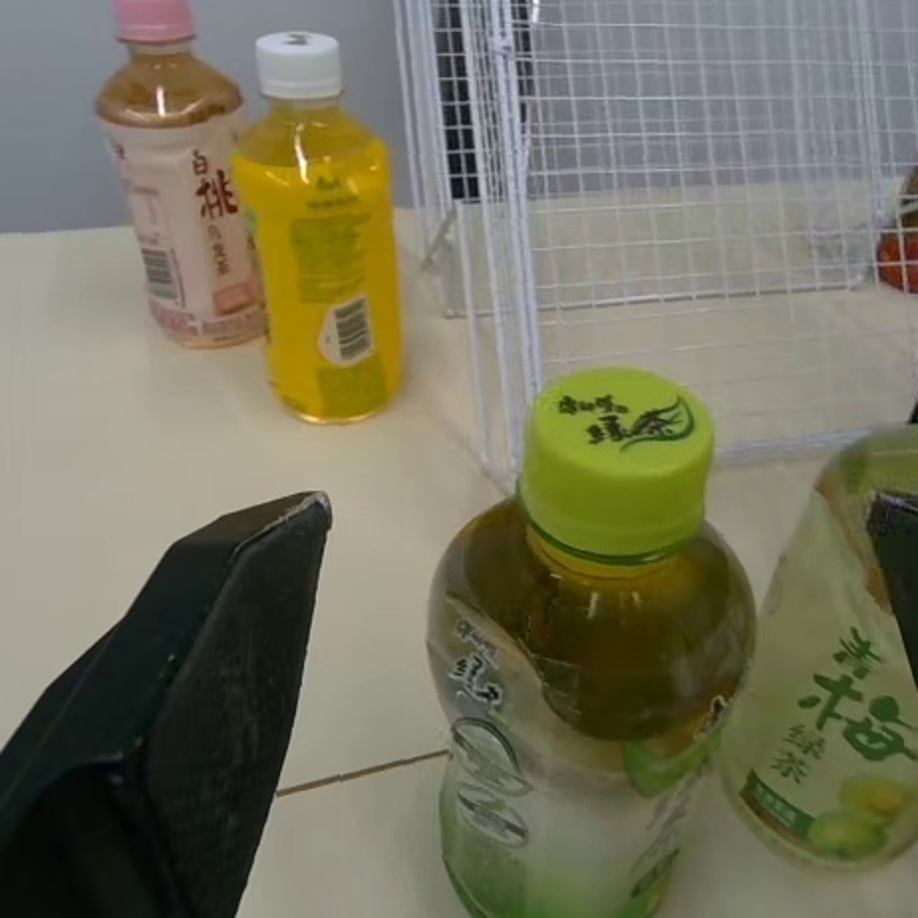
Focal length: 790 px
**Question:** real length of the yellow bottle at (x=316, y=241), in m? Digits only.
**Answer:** 0.160

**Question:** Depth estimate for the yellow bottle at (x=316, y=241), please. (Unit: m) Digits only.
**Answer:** 0.303

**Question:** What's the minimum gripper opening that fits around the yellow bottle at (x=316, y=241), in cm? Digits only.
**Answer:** 5.6

